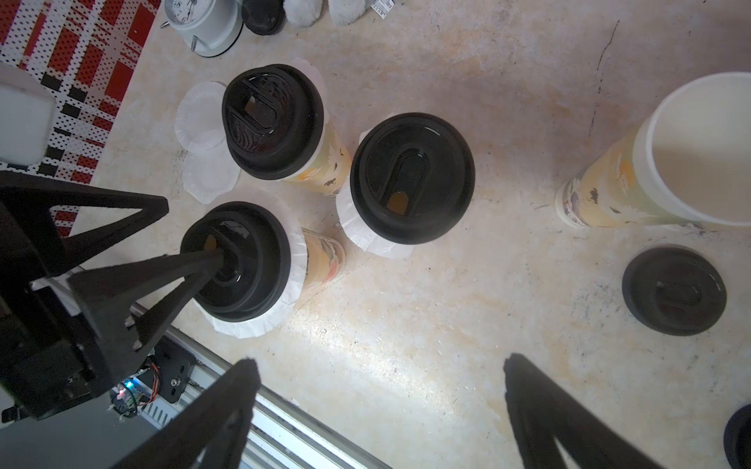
How close are the fingertips to the loose black lid at column 674, row 290, distance-wise? Report lengths in inches. -> About 14.5 in
